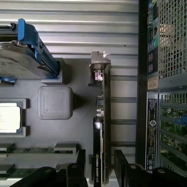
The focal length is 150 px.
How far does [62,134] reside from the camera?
26.0cm

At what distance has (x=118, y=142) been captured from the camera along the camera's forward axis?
0.882 feet

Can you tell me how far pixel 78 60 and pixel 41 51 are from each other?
131mm

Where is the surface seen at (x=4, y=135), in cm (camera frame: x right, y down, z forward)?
(-14.7, 6.9, 24.4)

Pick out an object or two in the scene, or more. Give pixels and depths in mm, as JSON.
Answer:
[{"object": "square processor chip", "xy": [8, 117], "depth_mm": 243}, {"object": "grey block", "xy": [55, 102], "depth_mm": 126}, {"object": "gpu", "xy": [101, 117], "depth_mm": 194}, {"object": "grey fixture", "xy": [61, 136], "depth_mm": 260}]

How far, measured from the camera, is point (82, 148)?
0.854ft

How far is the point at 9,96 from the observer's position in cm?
26.0

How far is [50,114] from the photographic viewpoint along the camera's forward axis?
125mm

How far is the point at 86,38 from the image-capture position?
0.28 meters

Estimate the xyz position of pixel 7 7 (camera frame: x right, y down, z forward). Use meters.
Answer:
(-0.157, -0.159, 0.276)

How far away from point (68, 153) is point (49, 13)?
247mm

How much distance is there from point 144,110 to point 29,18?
26.1 cm

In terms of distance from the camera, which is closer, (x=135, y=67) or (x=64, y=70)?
(x=64, y=70)

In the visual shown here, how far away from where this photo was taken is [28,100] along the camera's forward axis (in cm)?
26.1

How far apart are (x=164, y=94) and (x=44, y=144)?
21.3cm

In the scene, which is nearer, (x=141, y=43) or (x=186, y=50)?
(x=186, y=50)

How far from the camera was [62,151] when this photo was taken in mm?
239

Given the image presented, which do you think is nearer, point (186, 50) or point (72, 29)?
point (186, 50)
